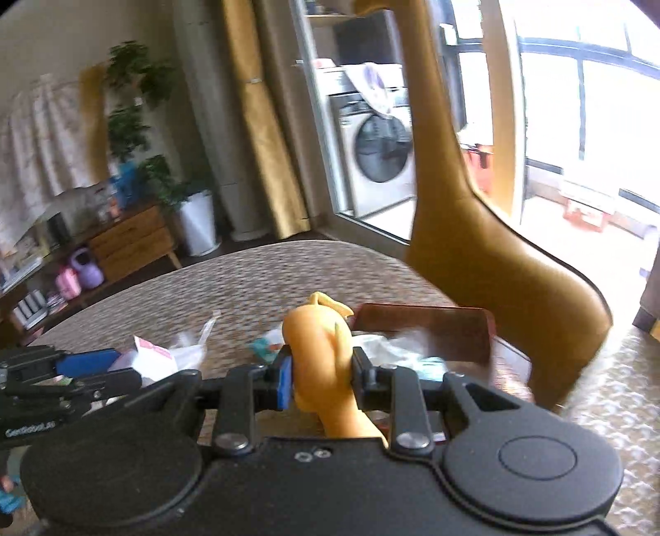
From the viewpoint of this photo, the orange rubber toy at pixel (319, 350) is thirteen centimetres away.
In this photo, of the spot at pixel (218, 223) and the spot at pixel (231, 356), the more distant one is the spot at pixel (218, 223).
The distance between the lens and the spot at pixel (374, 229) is one hundred fifty-three centimetres.
